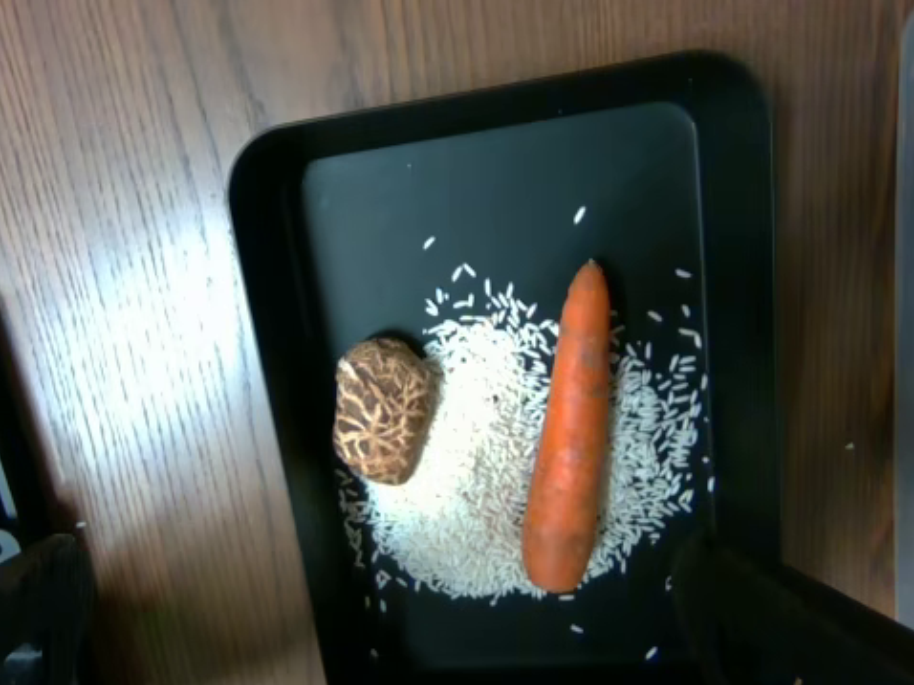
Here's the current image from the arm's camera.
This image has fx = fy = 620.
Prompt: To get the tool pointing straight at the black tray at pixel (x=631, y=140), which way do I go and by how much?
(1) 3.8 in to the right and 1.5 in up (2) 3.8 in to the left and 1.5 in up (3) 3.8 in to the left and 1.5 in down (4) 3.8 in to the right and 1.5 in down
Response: 1

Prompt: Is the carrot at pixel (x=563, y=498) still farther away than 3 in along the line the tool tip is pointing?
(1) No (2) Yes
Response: 2

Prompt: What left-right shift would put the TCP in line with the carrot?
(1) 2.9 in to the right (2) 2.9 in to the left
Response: 1

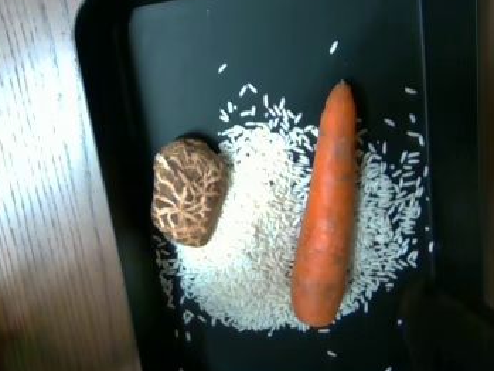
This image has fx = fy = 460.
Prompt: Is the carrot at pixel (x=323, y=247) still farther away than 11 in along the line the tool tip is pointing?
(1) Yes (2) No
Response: 2

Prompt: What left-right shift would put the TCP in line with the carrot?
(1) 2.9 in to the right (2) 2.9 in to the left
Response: 1

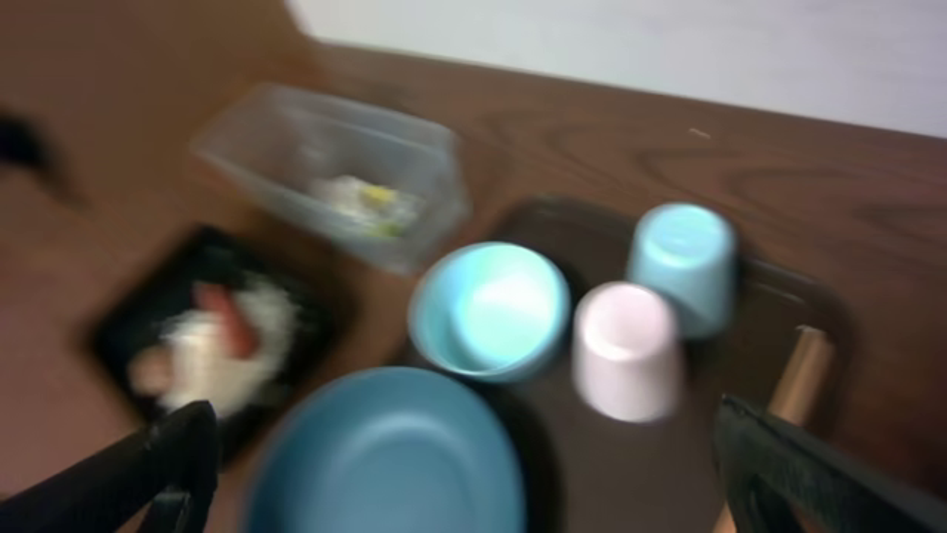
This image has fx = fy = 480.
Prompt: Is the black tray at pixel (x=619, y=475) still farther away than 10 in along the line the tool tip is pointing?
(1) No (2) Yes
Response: 1

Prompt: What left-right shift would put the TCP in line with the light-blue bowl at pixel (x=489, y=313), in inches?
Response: 0.6 in to the right.

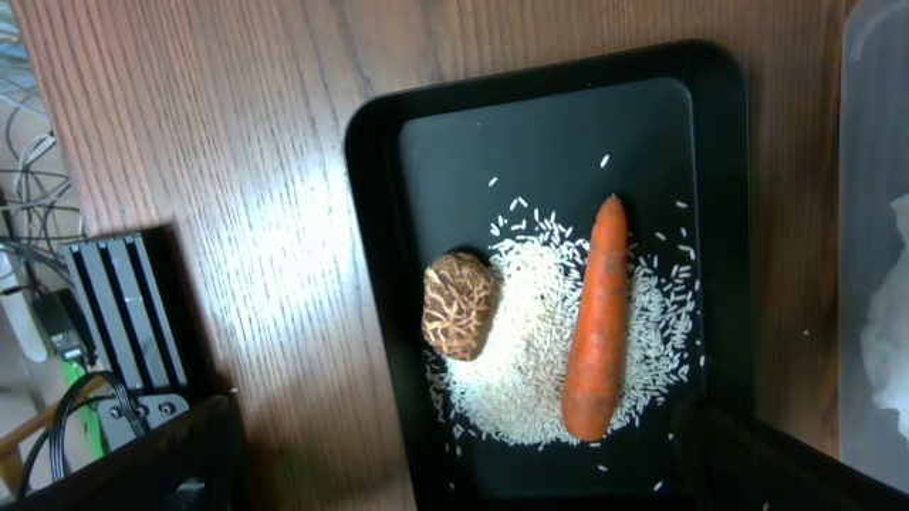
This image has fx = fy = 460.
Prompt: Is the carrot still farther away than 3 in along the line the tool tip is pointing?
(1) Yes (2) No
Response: 1

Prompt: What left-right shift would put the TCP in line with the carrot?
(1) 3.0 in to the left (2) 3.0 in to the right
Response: 2

